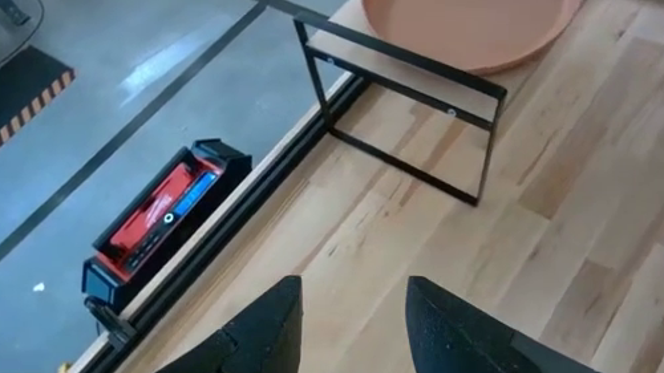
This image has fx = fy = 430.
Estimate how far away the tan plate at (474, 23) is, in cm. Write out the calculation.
True size ≈ 16.3 cm
Opposite edges: (372, 26), (565, 26)
Size in the image = 565 − 372 = 193 px
Distance = focal length × true size ÷ size in the image = 430 × 16.3 ÷ 193 = 36.3 cm
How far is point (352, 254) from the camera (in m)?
0.466
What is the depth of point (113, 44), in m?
2.221
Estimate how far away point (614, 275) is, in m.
0.404
